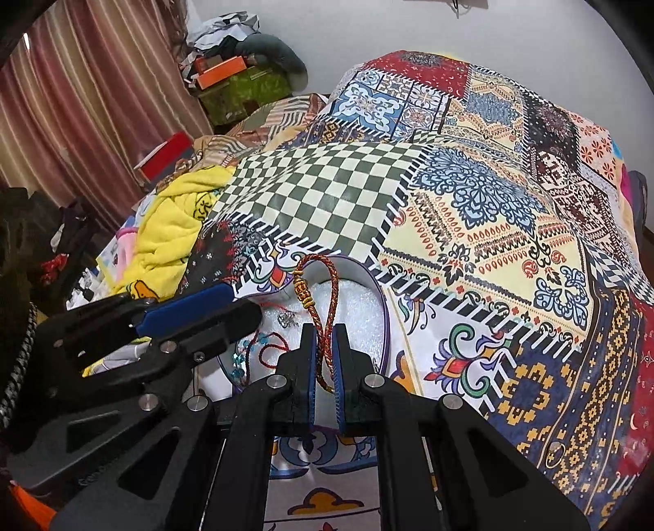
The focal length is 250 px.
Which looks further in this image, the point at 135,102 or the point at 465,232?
the point at 135,102

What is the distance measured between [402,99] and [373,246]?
0.416 metres

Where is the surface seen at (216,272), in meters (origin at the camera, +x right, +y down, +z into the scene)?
(-0.092, 0.002, 0.216)

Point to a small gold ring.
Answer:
[554, 451]

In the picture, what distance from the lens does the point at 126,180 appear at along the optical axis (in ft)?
3.871

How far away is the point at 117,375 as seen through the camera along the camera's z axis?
6.2 cm

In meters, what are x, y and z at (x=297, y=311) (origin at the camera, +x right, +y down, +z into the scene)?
(-0.013, 0.025, 0.147)

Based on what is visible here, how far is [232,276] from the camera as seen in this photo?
0.207 meters

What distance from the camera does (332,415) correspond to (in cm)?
12.7

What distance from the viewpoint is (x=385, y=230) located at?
0.595 feet

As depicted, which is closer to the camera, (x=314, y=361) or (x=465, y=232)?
(x=314, y=361)

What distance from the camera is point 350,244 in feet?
0.624

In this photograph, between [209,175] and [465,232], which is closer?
[465,232]

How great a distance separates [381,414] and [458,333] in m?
0.098

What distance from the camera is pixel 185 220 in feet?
1.278

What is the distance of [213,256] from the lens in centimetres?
22.6

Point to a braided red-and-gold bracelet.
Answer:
[323, 294]

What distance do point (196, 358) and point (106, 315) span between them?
0.220ft

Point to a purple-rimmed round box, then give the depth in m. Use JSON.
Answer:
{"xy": [382, 323], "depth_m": 0.129}

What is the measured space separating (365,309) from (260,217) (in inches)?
5.29
